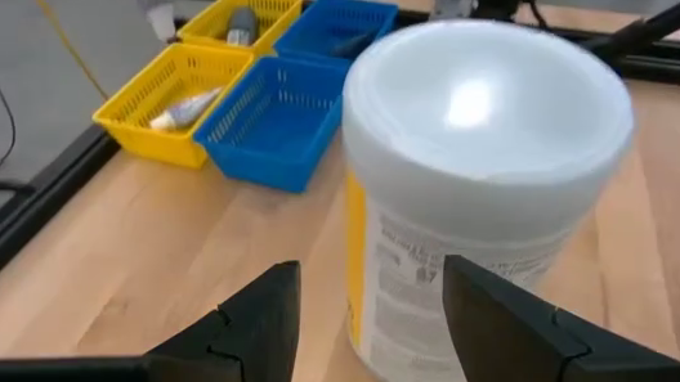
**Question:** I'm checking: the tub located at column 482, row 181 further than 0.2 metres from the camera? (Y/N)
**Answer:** N

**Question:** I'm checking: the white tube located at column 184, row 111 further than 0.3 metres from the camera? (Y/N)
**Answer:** Y

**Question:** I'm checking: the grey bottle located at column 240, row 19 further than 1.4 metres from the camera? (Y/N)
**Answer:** N

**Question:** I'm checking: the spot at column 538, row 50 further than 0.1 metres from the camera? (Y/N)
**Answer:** Y

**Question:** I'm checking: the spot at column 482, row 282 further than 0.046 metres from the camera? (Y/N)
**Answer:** Y

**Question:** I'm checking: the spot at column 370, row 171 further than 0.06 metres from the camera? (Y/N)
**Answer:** Y

